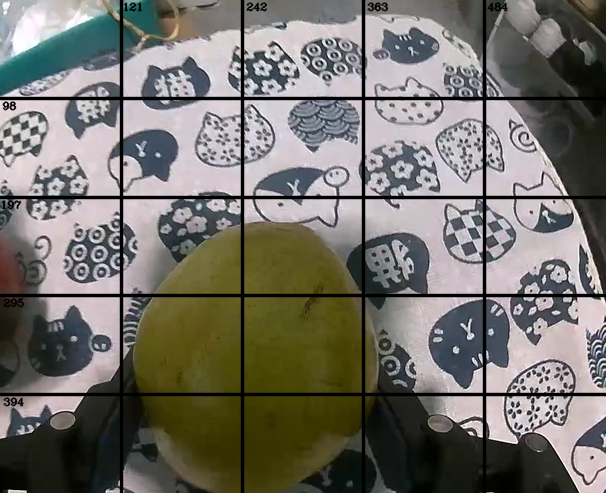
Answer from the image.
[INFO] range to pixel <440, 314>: 15.1 centimeters
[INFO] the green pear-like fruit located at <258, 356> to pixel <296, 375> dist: 0.9 centimeters
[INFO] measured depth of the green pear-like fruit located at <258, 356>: 7.1 centimeters
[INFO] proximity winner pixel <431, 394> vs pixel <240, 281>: pixel <240, 281>
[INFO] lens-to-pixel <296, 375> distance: 7.3 centimeters
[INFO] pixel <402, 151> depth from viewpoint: 18.2 centimeters
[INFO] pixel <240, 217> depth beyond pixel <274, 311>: 9.4 centimeters
